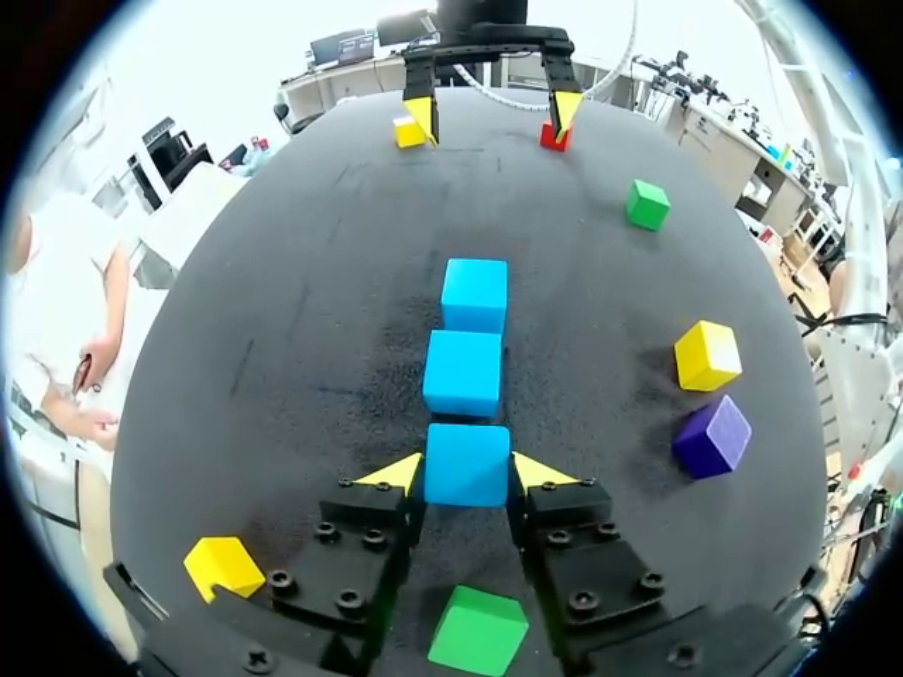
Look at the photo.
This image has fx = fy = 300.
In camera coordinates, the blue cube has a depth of 9.9 centimetres.
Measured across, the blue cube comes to 2.9 centimetres.
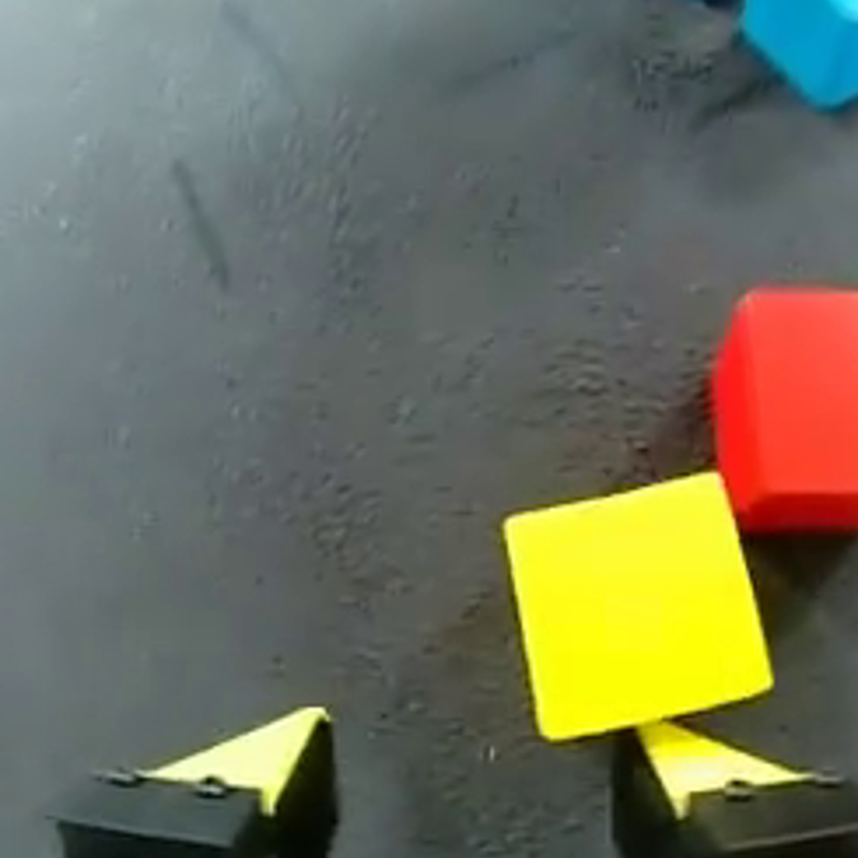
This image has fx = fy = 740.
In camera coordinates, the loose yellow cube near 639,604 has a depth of 9.5 centimetres.
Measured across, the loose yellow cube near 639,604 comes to 3.2 centimetres.
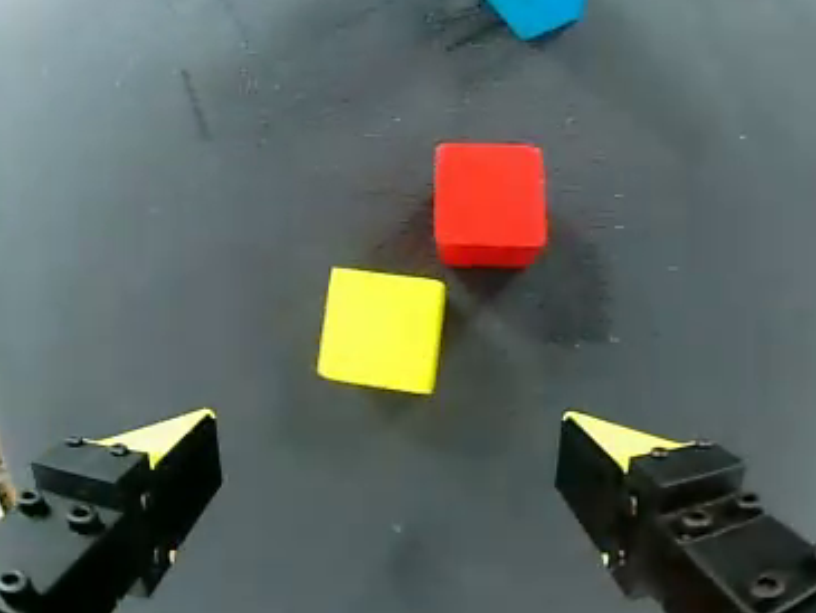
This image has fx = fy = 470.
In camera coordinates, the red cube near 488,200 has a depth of 13.2 centimetres.
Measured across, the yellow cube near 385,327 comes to 3.4 centimetres.
